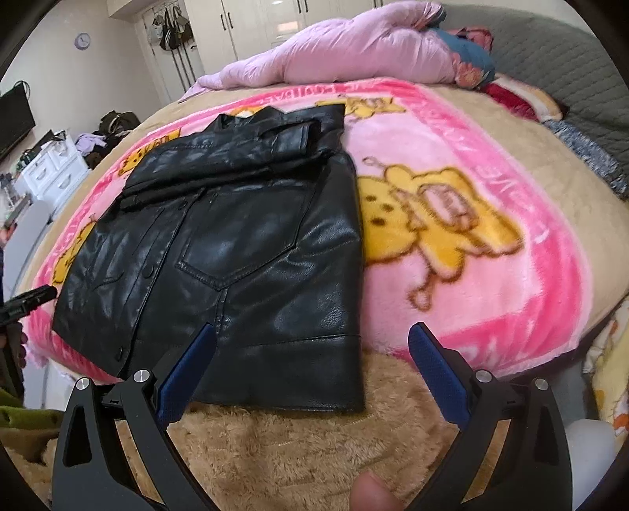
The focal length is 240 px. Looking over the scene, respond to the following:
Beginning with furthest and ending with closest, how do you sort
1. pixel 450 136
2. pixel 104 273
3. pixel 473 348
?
pixel 450 136 → pixel 104 273 → pixel 473 348

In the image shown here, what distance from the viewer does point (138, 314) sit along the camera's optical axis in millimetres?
188

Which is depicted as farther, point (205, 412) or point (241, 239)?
point (241, 239)

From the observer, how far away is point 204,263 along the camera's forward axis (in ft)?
0.67

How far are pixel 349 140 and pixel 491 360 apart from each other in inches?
14.40

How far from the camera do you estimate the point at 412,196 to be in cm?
25.0

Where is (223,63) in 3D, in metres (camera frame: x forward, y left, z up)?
(1.850, 0.967, 2.119)

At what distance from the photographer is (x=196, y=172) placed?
314 millimetres

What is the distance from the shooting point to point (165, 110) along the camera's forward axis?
45.27 inches

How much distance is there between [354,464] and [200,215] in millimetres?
281

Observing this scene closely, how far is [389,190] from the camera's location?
26.3cm

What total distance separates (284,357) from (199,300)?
0.09 m

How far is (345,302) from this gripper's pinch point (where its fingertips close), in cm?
3.0

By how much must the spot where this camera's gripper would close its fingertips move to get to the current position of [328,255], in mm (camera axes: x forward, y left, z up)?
(44, -10, 39)

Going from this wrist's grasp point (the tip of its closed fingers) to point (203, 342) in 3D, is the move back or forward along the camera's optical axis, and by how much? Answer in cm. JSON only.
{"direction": "back", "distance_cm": 3.5}

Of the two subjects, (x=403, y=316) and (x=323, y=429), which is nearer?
(x=323, y=429)

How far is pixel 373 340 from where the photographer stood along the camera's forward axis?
15.3 centimetres

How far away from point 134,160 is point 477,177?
2.654 ft

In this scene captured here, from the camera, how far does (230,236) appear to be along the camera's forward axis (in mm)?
222

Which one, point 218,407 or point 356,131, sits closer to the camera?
point 218,407

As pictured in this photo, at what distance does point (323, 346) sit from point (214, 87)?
1.68 metres

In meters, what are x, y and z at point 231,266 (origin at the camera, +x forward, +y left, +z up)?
(0.193, 0.067, -0.007)

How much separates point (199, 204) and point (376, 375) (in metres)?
0.28

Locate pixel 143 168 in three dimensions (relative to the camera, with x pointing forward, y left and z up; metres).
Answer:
(0.374, 0.340, 0.183)

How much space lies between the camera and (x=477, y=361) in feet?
0.50

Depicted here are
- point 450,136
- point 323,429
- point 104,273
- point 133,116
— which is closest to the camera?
point 323,429

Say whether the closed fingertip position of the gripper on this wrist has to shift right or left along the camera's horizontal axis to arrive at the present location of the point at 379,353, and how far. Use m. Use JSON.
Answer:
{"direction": "right", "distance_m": 0.042}
